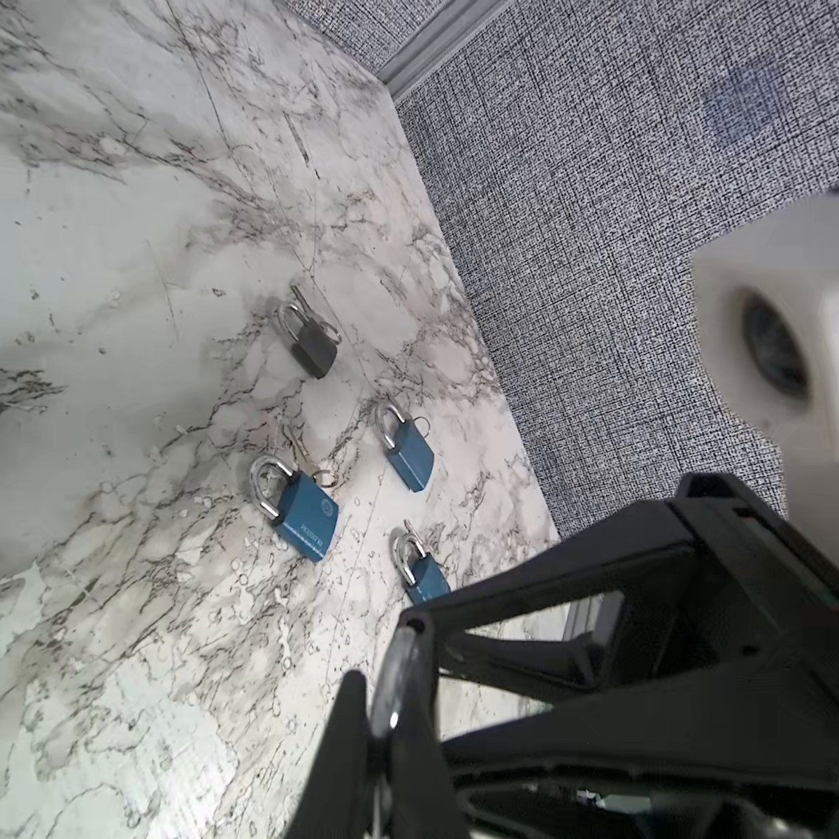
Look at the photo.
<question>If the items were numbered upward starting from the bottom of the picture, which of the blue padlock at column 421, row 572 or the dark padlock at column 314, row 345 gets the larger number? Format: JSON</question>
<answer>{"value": "the dark padlock"}</answer>
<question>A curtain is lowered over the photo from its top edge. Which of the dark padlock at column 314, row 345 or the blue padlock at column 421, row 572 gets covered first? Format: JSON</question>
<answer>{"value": "the dark padlock"}</answer>
